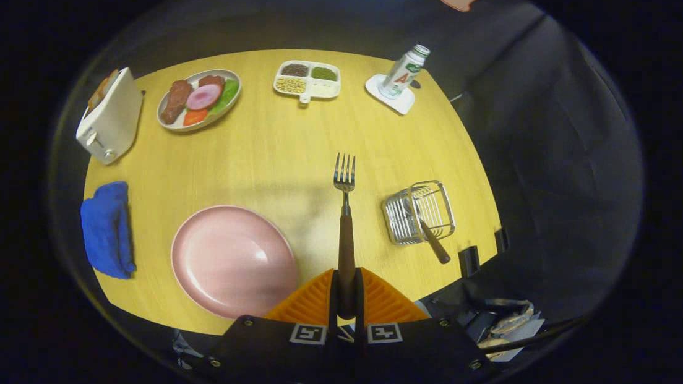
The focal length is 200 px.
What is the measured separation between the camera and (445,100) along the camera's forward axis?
0.62 m

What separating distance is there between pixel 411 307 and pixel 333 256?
9.36 inches

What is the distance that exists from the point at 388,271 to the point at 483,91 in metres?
0.88

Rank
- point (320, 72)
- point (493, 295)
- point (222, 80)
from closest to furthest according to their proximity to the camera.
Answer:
point (222, 80)
point (320, 72)
point (493, 295)

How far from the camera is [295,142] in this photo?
0.36m

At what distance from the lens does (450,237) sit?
1.308 ft

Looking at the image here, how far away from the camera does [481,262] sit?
0.40 m

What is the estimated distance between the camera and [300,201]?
0.33 metres

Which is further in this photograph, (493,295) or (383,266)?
(493,295)

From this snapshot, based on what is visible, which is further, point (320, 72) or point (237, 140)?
point (320, 72)

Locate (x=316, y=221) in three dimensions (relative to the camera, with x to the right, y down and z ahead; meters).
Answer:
(-0.042, 0.055, 0.325)

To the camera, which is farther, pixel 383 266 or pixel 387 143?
pixel 387 143

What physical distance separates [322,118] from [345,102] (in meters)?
0.09

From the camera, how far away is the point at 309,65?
0.44 meters

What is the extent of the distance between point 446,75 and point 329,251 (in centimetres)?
89.1

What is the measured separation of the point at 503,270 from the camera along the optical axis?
735mm

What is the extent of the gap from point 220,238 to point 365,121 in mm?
406

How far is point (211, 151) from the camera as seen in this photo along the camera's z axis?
0.30m

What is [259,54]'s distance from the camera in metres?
0.43

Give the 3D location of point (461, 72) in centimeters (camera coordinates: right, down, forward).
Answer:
(50.7, -58.8, 58.2)

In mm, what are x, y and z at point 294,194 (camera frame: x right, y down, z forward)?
(-80, 5, 329)

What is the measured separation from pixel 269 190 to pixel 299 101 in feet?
0.75

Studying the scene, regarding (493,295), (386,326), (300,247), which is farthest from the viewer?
(493,295)
